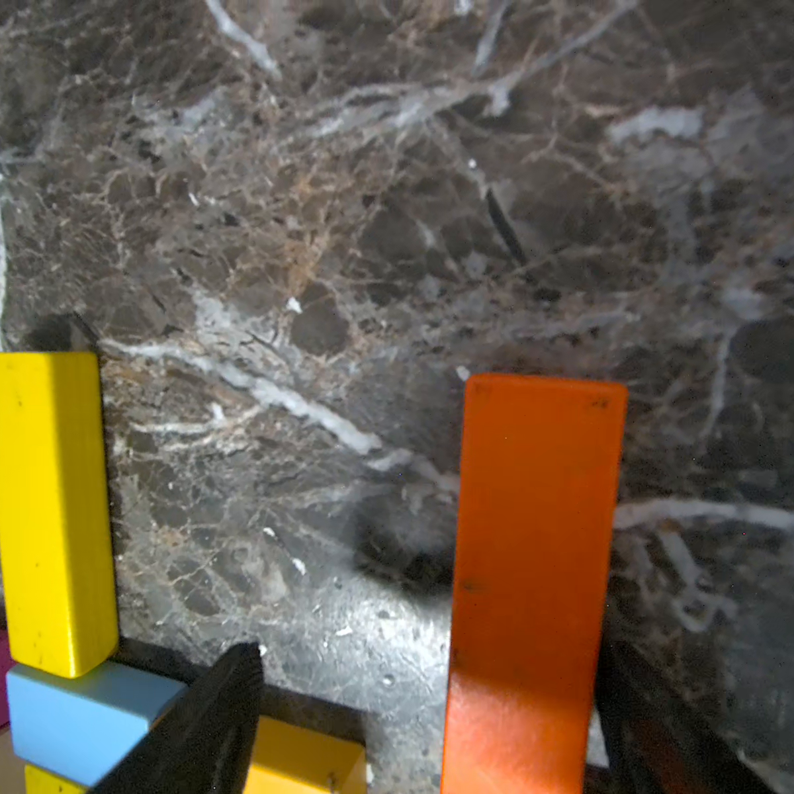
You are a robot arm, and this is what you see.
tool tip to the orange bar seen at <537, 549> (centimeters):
3
